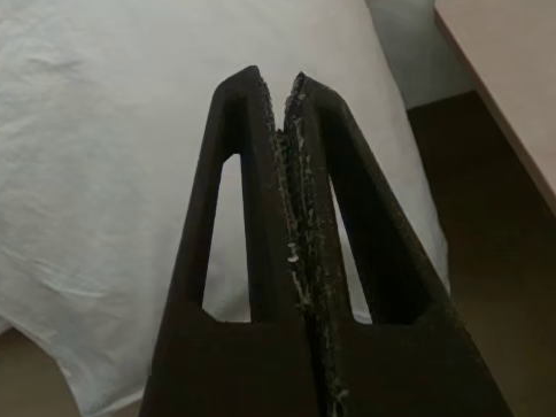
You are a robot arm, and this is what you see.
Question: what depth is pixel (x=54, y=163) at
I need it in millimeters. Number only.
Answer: 565

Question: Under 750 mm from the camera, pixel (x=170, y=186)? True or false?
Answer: true

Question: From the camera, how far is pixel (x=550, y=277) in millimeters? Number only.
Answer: 966

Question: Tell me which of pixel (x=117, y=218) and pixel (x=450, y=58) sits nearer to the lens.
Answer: pixel (x=117, y=218)

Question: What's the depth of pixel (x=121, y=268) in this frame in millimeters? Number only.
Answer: 606

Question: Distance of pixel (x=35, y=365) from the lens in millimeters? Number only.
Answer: 1013

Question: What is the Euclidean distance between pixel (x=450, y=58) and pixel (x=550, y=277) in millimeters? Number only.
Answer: 404

